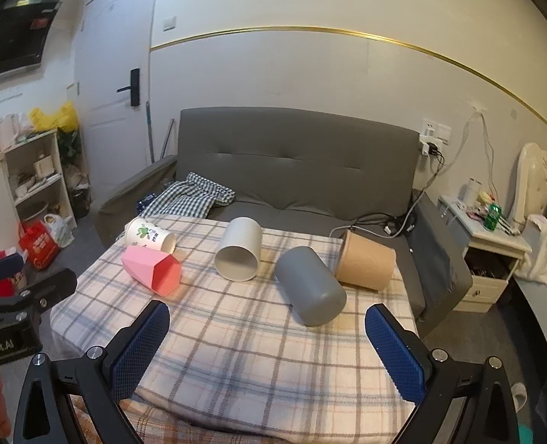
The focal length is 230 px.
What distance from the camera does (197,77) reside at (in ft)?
3.386

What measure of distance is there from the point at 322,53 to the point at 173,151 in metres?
0.974

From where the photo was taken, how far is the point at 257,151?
3.399 ft

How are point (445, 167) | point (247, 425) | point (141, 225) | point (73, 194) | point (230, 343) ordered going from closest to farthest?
point (247, 425)
point (230, 343)
point (141, 225)
point (445, 167)
point (73, 194)

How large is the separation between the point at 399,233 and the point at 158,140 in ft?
4.642

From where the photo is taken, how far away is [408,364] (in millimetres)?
60

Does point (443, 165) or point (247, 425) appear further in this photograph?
point (443, 165)

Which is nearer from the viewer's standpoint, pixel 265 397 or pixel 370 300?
pixel 265 397

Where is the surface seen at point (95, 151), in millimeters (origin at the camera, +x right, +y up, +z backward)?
(-1436, 602, -1440)

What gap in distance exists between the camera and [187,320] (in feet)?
0.955

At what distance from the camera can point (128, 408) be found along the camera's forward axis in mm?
150

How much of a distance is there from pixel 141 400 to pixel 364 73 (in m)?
1.250

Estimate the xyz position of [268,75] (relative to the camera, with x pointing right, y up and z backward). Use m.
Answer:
(-0.022, 0.702, -0.965)

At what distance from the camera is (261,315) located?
31.1 cm

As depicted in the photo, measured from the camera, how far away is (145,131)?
126.3 cm

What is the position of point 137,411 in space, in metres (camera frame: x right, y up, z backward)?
(-0.143, -0.196, -0.153)

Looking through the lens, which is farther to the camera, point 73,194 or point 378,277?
point 73,194

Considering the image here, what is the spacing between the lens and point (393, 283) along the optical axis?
380mm

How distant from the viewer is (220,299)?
33.3 centimetres

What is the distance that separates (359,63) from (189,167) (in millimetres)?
977

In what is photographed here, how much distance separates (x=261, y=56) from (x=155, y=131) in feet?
2.533

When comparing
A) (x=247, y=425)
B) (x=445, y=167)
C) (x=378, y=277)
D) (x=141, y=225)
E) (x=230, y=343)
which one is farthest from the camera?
(x=445, y=167)

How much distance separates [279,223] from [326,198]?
0.796 feet
